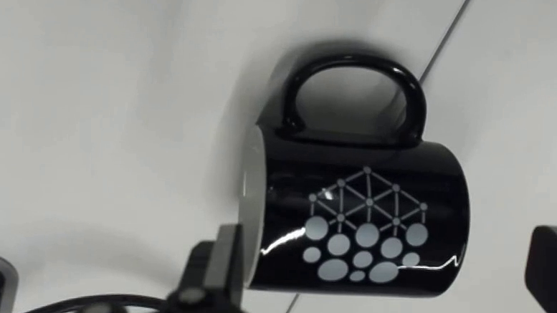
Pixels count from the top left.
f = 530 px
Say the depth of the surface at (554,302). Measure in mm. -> It's about 145 mm away.
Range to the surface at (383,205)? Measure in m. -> That's 0.234 m.
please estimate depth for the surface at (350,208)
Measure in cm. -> Maybe 23.1 cm.
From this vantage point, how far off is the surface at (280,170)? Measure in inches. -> Maybe 9.0 in.
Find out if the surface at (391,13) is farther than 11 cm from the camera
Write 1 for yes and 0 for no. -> 1
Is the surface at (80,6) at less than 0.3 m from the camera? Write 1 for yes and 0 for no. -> 1
